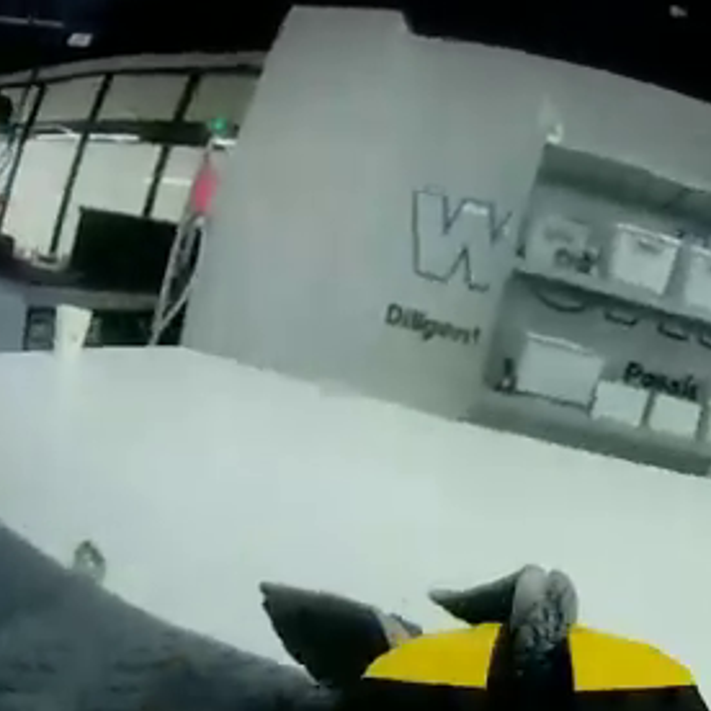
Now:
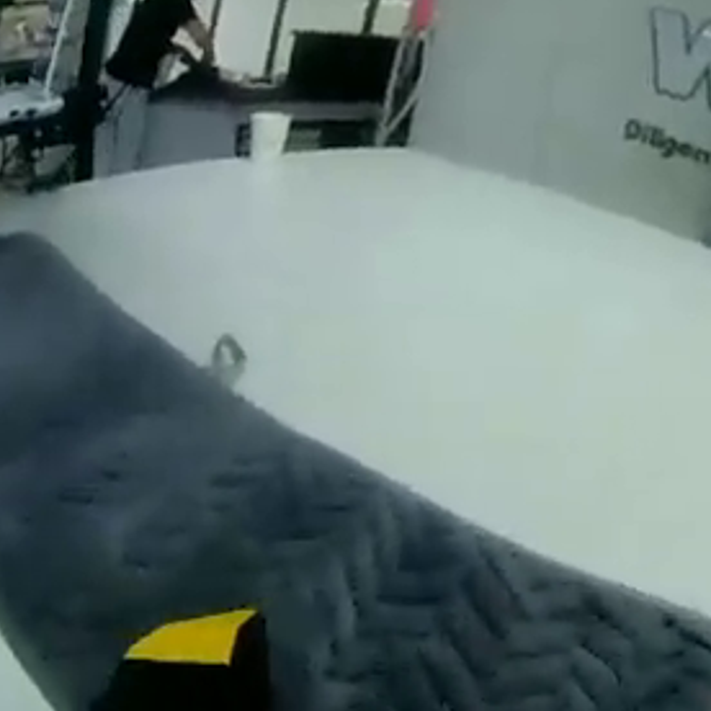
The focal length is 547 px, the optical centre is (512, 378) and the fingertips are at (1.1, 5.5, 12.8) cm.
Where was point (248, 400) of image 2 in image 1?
[121, 598]
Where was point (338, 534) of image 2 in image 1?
[240, 701]
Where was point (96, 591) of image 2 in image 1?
out of view
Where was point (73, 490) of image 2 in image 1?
out of view
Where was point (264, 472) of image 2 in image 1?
[160, 659]
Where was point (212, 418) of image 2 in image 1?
[95, 614]
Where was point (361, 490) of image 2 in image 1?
[246, 666]
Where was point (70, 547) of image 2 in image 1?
out of view
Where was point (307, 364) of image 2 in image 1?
[161, 562]
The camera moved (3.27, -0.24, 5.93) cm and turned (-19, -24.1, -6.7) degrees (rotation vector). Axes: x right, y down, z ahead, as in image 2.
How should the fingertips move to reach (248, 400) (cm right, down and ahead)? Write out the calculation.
Match in image 1: (121, 598)
Lens distortion: too large to triangulate
Depth by eye ~ 26.9 cm
Right of the camera ~ -14.2 cm
Down from the camera ~ 1.2 cm
Offset = (right, down, depth) - fingertips = (-14.2, 1.2, 26.9) - (1.1, 5.5, 12.8) = (-15.3, -4.3, 14.1) cm
Between the fingers? no
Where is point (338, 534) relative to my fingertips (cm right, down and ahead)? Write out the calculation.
Match in image 1: (240, 701)
Lens distortion: too large to triangulate
Depth by eye ~ 21.0 cm
Right of the camera ~ -7.1 cm
Down from the camera ~ 6.4 cm
Offset = (right, down, depth) - fingertips = (-7.1, 6.4, 21.0) - (1.1, 5.5, 12.8) = (-8.2, 0.9, 8.2) cm
Between the fingers? no
